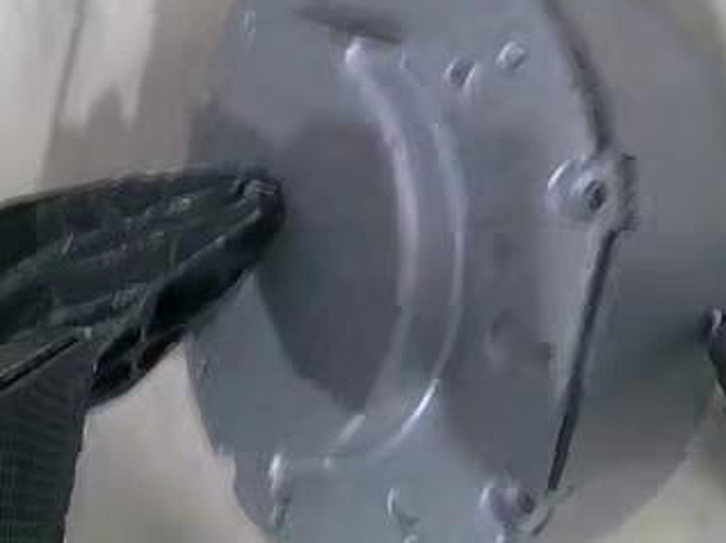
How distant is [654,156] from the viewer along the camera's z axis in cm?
9.6

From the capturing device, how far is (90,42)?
27.9 cm

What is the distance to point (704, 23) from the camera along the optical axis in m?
0.12

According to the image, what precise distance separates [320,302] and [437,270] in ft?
0.08

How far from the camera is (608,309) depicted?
3.69 inches

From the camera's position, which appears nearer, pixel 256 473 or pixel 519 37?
pixel 519 37

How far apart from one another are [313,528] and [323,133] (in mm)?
57

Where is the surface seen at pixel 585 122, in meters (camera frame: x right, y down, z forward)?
(0.022, -0.015, 0.090)

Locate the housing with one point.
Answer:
(672, 201)

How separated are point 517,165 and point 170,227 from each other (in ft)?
0.18

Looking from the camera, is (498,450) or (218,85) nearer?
(498,450)

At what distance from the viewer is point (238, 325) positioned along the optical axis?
0.15m

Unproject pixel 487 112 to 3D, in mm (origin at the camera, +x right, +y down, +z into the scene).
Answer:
(14, -18, 101)

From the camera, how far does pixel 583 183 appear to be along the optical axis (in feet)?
0.30

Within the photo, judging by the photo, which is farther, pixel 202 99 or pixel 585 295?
pixel 202 99

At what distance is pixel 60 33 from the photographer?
298mm

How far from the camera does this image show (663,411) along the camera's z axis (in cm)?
10.8
